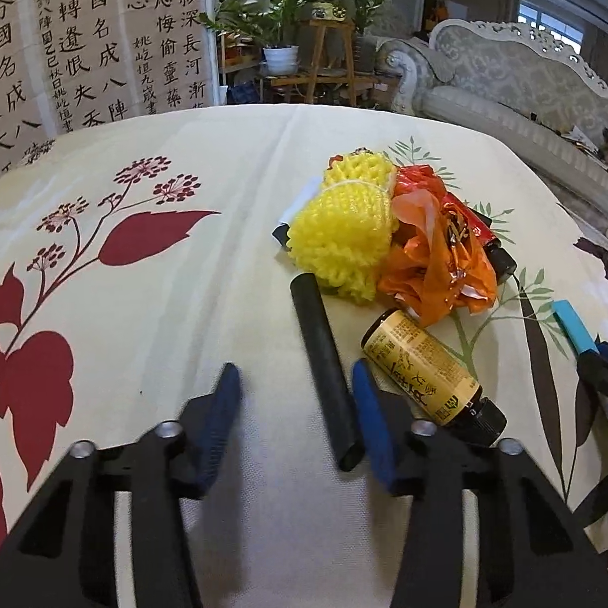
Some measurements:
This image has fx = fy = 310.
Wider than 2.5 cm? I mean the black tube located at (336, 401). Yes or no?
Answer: No.
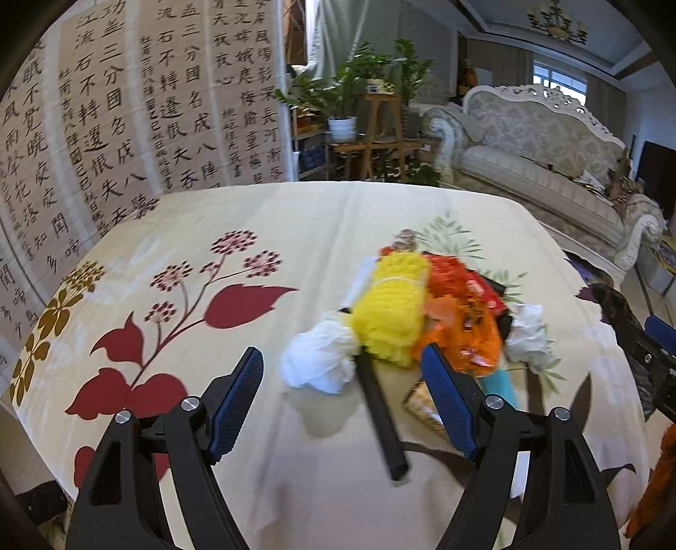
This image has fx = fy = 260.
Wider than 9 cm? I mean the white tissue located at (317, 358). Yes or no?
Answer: No.
